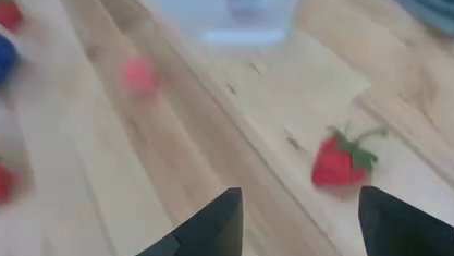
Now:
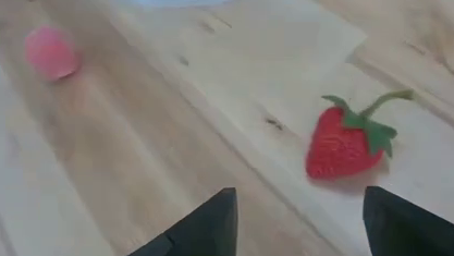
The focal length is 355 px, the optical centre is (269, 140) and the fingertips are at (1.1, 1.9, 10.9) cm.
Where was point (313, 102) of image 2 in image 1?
[321, 130]
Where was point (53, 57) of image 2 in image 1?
[140, 79]
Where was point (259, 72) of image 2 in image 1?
[287, 104]
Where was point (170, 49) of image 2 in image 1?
[223, 80]
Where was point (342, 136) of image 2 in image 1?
[336, 157]
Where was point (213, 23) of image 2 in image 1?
[258, 63]
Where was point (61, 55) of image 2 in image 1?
[145, 78]
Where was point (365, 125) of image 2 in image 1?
[353, 151]
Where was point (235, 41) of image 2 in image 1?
[272, 79]
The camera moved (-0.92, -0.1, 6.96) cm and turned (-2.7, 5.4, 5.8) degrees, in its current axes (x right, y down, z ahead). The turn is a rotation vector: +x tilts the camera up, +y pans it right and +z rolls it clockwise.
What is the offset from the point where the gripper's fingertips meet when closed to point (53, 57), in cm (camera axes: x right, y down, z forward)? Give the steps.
In image 1: (140, 79)
Lens distortion: small
Corrected for the turn = (140, 79) rotated by (2.7, -5.4, -5.8) degrees = (93, 75)
Disparity in x = 93 - 53 = 40 px
Pixels from centre = 93 - 269 = -176 px
Depth = (focal length × move right - pixels from centre × move ahead) / disparity = (355 × (-0.92) - (-176) × 6.96) / 40 = (-326.6 - (-1224.96)) / 40 = 898.36 / 40 = 22.5 cm
Right of the camera ≈ -13.8 cm
Down from the camera ≈ -5.3 cm
From the fingertips = (right, down, depth) - fingertips = (-13.8, -5.3, 22.5) - (1.1, 1.9, 10.9) = (-14.9, -7.2, 11.6) cm
Between the fingers? no
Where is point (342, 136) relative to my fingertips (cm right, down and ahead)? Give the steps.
In image 1: (336, 157)
Lens distortion: small
Corrected for the turn = (336, 157) rotated by (2.7, -5.4, -5.8) degrees = (302, 135)
Disparity in x = 302 - 342 = -40 px
Pixels from centre = 302 - 269 = 33 px
Depth = (focal length × move right - pixels from centre × move ahead) / disparity = (355 × (-0.92) - 33 × 6.96) / (-40) = (-326.6 - 229.68) / (-40) = -556.28 / (-40) = 13.9 cm
Right of the camera = (x - centre x) × depth / focal length = (342 - 269) × 13.9 / 355 = 2.9 cm
Down from the camera = (y - centre y) × depth / focal length = (136 - 140) × 13.9 / 355 = -0.2 cm
From the fingertips = (right, down, depth) - fingertips = (2.9, -0.2, 13.9) - (1.1, 1.9, 10.9) = (1.8, -2.1, 3.0) cm
Between the fingers? no
